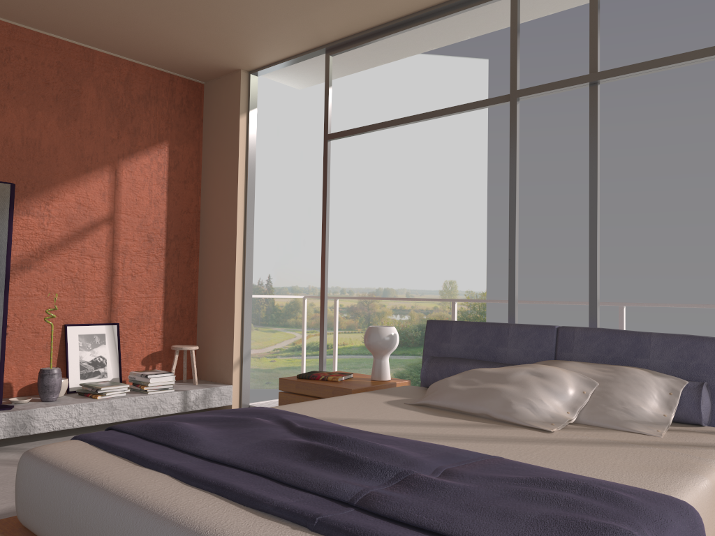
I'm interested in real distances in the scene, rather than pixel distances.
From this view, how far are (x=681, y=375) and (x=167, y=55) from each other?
4683 mm

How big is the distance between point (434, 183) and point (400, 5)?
1937 centimetres

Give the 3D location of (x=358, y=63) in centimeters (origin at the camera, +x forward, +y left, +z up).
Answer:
(552, -1, 182)

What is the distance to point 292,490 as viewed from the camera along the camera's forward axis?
163cm

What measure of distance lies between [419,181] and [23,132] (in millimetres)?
19409

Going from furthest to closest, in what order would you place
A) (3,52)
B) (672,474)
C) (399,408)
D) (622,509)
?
1. (3,52)
2. (399,408)
3. (672,474)
4. (622,509)

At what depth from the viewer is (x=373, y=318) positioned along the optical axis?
75.3ft

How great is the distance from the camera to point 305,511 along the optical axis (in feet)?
4.74

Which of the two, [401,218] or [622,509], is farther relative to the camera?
[401,218]

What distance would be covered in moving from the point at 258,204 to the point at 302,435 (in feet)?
68.3

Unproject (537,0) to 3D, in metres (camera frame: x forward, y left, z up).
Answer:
(4.28, -1.24, 1.85)

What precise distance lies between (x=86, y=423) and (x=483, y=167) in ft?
69.2

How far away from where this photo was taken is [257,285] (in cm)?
2236

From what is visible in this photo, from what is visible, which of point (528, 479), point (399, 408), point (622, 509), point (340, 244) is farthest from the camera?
point (340, 244)

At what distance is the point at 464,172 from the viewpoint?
23742 millimetres

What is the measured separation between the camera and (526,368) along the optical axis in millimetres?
2869

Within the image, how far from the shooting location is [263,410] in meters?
2.65

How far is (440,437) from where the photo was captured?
2.35 metres

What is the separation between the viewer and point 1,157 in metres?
4.70

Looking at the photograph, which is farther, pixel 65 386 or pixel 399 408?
pixel 65 386

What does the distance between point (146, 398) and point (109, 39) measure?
294 cm

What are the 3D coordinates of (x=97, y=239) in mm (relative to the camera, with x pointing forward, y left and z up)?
(5246, 2204, 240)
